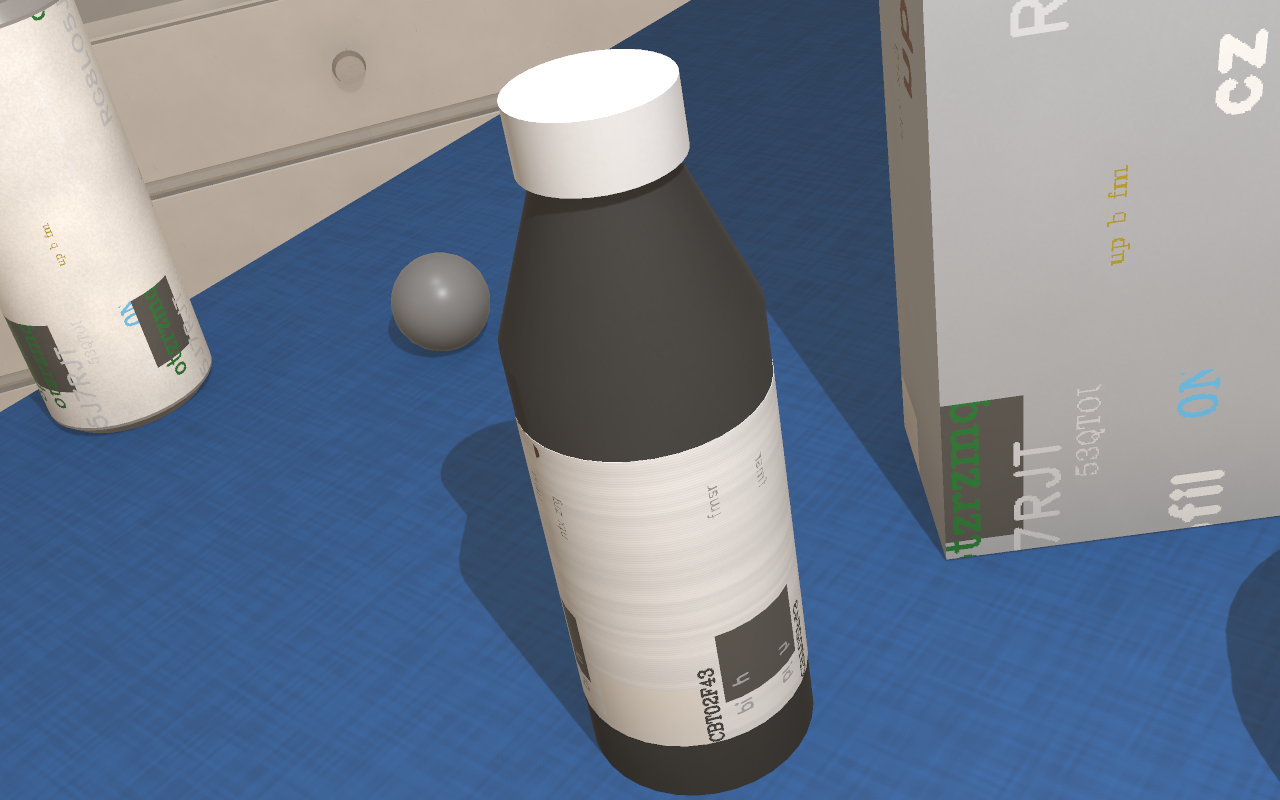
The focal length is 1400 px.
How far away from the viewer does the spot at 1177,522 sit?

approx. 33.0 cm

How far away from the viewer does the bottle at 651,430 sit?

approx. 23.7 cm

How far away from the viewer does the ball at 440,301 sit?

approx. 43.2 cm

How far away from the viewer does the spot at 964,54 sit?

approx. 26.5 cm

